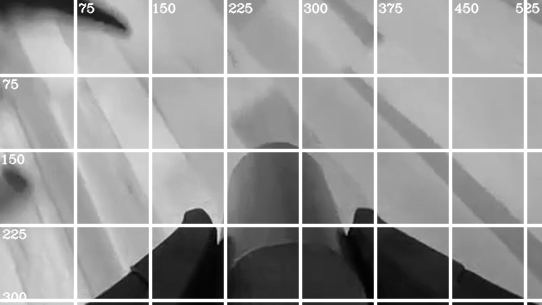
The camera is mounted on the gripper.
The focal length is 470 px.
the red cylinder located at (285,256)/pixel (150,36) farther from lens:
Pixel (150,36).
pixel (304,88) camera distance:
36.1 cm.
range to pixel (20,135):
42.9 cm.
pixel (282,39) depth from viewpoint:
38.3 cm.
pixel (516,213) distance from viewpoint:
28.7 cm.
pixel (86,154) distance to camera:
39.8 cm.
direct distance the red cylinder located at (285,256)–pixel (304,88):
28.6 cm.
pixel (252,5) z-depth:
40.6 cm.
